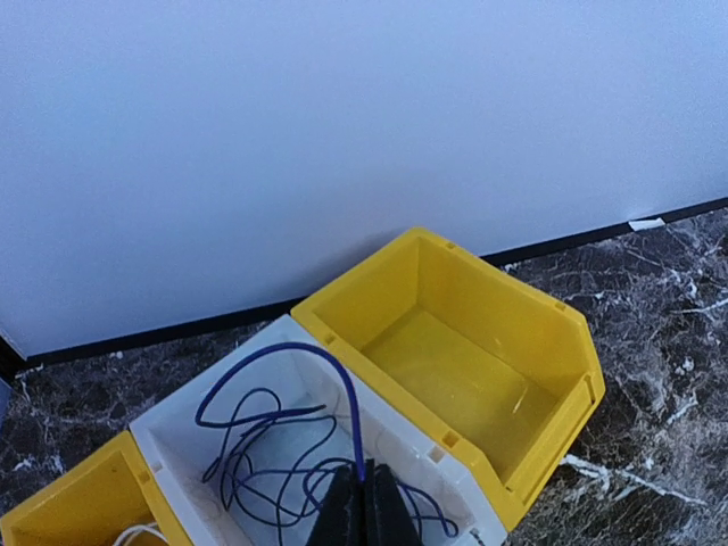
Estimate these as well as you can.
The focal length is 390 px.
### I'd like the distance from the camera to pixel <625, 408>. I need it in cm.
About 23.7 cm.

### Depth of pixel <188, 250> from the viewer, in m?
About 0.316 m.

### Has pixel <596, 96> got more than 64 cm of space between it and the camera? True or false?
False.

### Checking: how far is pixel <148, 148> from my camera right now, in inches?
About 9.8 in.

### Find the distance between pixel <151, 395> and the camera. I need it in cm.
About 29.0 cm.

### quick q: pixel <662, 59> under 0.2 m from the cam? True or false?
False.

